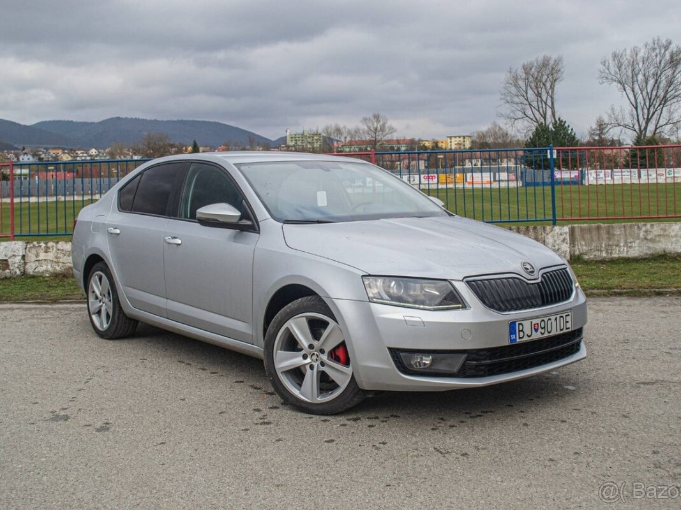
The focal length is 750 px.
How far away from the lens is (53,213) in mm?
12366

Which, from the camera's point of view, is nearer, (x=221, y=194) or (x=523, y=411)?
(x=523, y=411)

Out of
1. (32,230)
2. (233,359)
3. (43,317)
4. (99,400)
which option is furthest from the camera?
(32,230)

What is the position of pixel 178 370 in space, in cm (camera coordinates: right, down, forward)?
(-118, 84, 545)

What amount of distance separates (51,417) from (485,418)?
2.51 metres

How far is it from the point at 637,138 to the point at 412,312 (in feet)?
242

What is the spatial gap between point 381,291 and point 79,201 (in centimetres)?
960

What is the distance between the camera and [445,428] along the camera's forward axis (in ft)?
13.3

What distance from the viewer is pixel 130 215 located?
6174mm

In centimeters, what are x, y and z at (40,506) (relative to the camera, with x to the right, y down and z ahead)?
(-125, 105, 312)

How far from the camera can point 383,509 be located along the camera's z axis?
9.94ft

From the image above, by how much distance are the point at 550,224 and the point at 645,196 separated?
1665mm

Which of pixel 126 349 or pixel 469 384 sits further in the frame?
pixel 126 349

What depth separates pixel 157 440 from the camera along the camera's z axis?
393cm

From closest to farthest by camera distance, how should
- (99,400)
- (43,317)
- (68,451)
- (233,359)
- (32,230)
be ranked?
(68,451) < (99,400) < (233,359) < (43,317) < (32,230)

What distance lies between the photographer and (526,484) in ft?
10.6

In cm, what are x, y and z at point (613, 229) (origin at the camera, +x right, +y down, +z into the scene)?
(393, -37, 1076)

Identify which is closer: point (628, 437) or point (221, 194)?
point (628, 437)

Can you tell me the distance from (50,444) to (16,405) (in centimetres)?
86

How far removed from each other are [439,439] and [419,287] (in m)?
0.79

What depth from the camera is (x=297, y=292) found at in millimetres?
4446

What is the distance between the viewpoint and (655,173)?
474 inches

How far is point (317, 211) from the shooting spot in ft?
16.2
